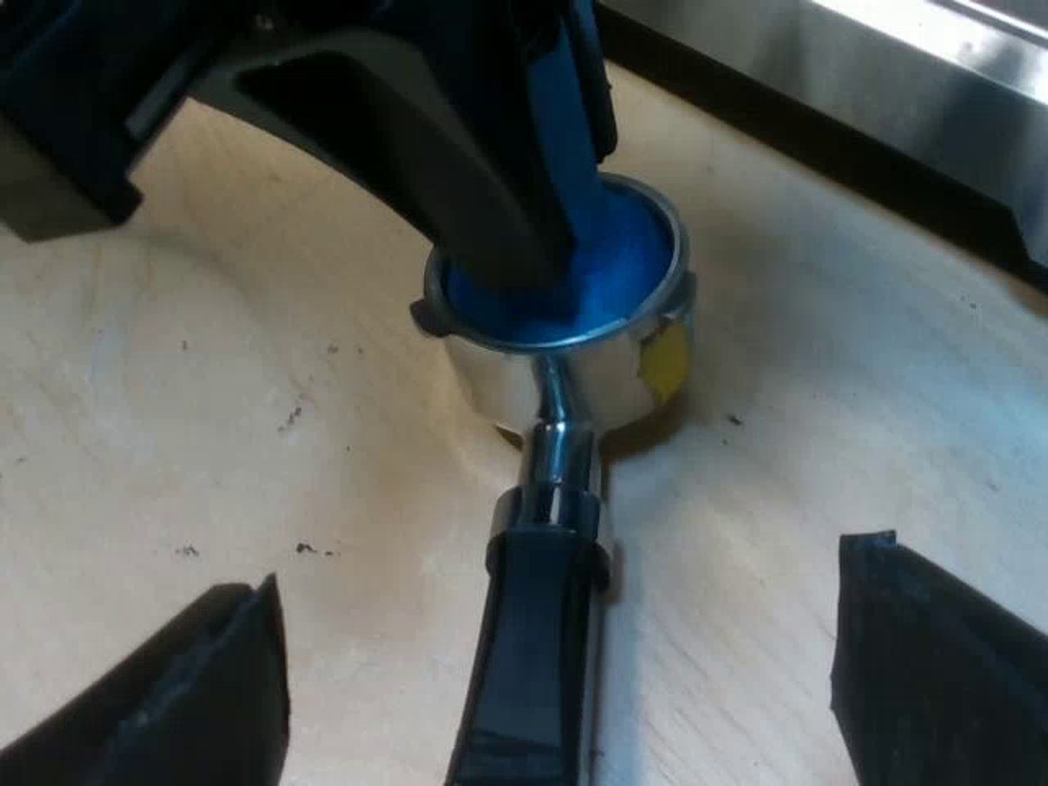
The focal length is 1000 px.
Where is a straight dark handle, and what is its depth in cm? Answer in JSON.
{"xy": [521, 736], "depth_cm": 17.5}
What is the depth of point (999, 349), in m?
0.249
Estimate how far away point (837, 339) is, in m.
0.255
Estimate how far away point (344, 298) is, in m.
0.275
